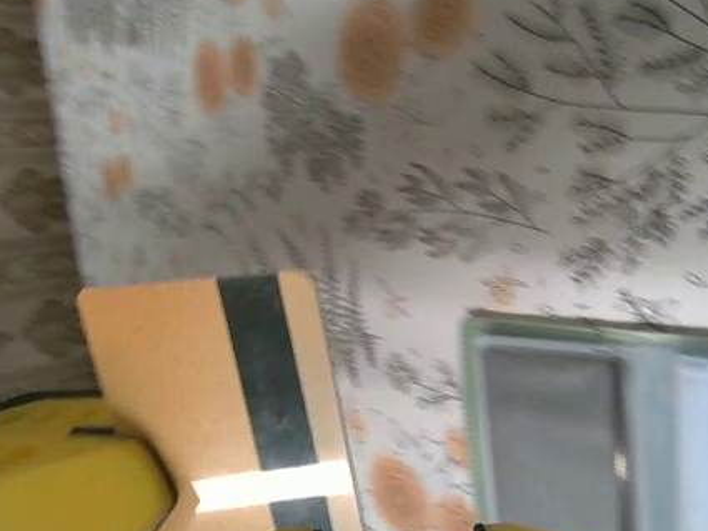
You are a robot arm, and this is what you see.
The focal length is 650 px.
Assess if the surface at (x=279, y=476) is at a larger distance from the camera than the surface at (x=17, y=67).

no

Depth to the surface at (x=154, y=119), please.

approx. 46 cm

Report the depth value at the surface at (x=240, y=393).

approx. 12 cm

Depth estimate for the surface at (x=294, y=205), please.

approx. 33 cm

At what distance from the camera does the surface at (x=287, y=35) appear?

approx. 31 cm

Work out how far the surface at (x=682, y=496) is from the camera's viewpoint.

approx. 17 cm

